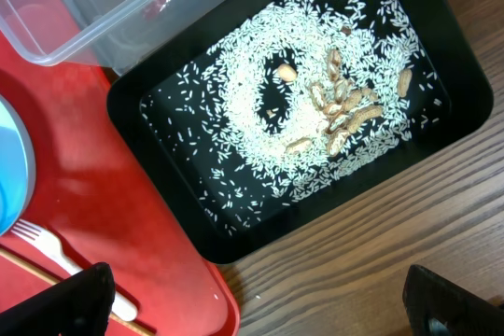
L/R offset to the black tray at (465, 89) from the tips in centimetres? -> 16.7 cm to the right, approximately.
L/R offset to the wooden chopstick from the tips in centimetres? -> 27.6 cm to the left, approximately.
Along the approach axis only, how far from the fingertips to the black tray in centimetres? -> I'd say 17.8 cm.
